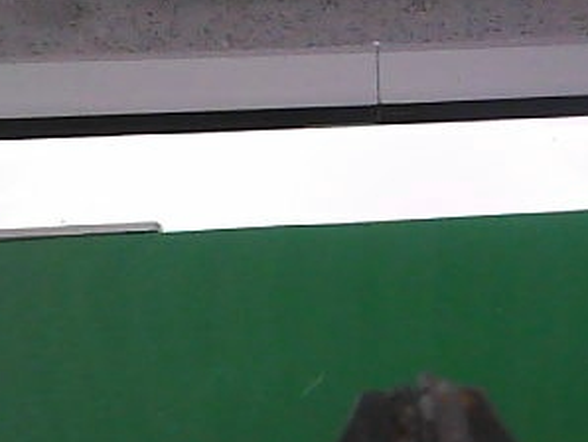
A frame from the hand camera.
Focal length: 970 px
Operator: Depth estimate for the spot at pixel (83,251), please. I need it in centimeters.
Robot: Approximately 41.7cm
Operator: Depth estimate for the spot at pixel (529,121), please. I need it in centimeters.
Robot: Approximately 57.5cm
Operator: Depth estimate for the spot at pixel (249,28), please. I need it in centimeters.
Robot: Approximately 54.4cm
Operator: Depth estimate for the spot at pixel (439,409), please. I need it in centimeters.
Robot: Approximately 10.3cm
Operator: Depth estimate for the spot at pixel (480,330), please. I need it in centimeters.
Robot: Approximately 36.2cm
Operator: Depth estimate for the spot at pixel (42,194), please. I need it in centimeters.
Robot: Approximately 56.0cm
